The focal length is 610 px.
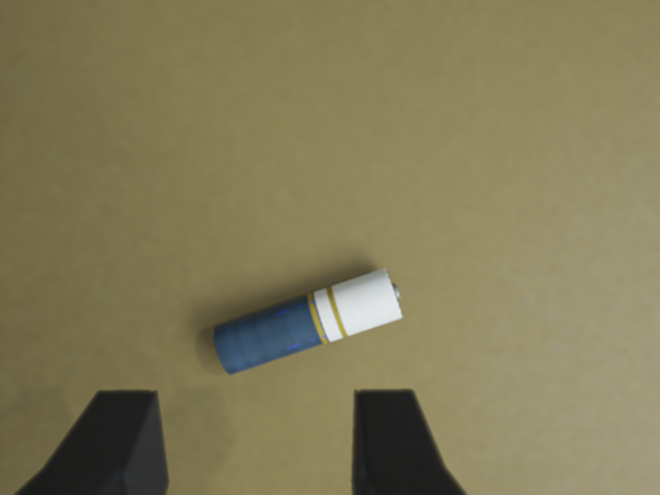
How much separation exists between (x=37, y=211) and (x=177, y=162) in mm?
44

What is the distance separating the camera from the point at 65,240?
0.591ft

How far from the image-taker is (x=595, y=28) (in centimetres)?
17.4

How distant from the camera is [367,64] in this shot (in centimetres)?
17.7

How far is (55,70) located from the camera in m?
0.18

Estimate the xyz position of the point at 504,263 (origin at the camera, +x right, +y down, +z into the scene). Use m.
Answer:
(0.050, 0.005, 0.173)

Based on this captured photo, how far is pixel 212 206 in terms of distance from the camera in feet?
0.58

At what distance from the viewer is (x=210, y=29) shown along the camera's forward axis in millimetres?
180

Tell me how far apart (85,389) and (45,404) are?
0.01 meters

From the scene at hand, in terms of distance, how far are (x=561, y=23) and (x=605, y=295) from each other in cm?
7.8

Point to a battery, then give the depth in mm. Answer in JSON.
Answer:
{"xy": [306, 322], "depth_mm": 161}

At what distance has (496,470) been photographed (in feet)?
0.56

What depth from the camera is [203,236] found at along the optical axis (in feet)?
0.58

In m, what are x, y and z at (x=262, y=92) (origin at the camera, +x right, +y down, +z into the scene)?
(-0.020, -0.045, 0.179)

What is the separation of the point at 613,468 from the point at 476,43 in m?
0.13
